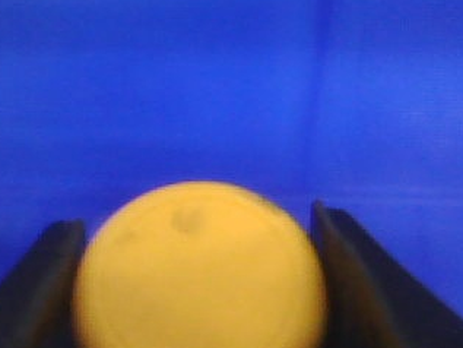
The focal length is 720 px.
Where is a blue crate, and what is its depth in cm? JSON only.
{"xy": [5, 22], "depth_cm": 17.8}
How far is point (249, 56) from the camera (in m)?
0.185
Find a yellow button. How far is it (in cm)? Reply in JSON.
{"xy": [199, 312], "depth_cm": 9.8}
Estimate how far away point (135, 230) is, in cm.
10.8
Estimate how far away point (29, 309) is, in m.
0.085
